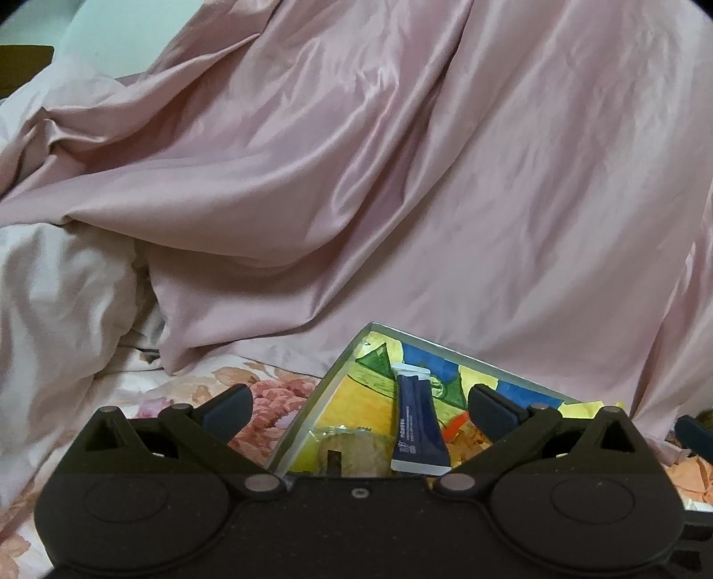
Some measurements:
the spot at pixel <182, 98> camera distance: 28.6 cm
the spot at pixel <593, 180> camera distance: 32.7 cm
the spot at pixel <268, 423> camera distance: 24.4 cm
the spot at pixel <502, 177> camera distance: 39.4 cm
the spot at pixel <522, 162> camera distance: 38.1 cm
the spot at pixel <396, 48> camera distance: 29.7 cm
